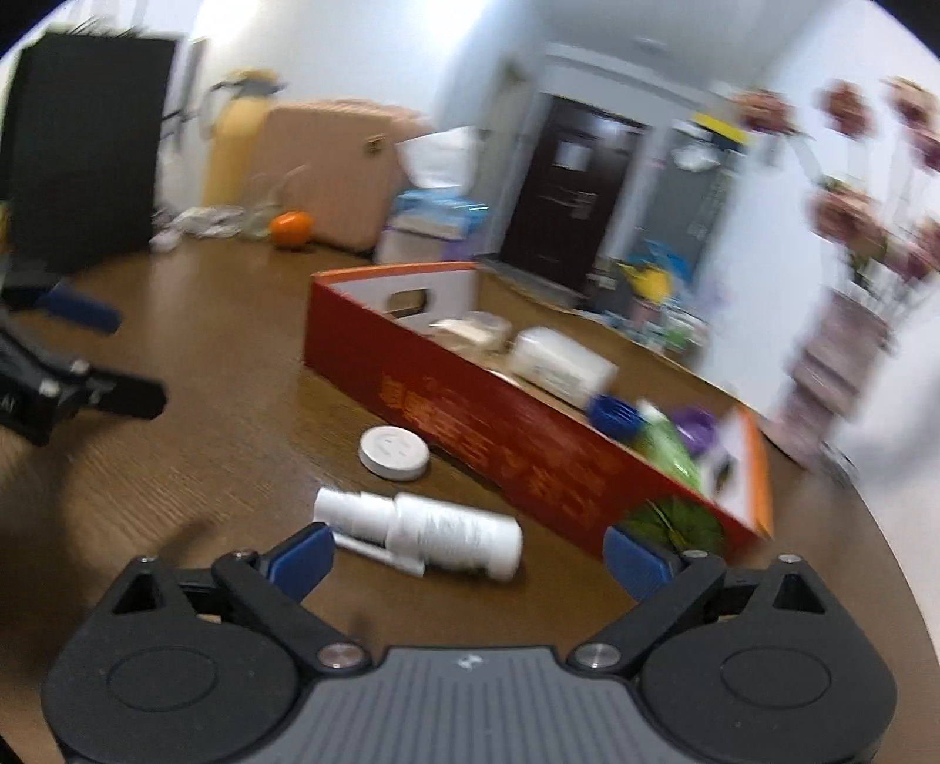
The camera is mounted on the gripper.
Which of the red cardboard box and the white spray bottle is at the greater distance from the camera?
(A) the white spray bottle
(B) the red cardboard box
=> (B) the red cardboard box
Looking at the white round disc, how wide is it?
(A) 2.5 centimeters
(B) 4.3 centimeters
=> (B) 4.3 centimeters
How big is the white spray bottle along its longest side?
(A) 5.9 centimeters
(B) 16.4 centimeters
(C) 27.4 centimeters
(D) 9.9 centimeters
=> (D) 9.9 centimeters
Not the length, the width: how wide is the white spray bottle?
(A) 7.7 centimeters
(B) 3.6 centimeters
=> (B) 3.6 centimeters
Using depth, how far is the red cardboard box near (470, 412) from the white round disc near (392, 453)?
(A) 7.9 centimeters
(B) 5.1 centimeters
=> (B) 5.1 centimeters
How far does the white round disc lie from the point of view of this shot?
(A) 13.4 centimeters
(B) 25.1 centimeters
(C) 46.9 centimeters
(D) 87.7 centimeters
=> (B) 25.1 centimeters
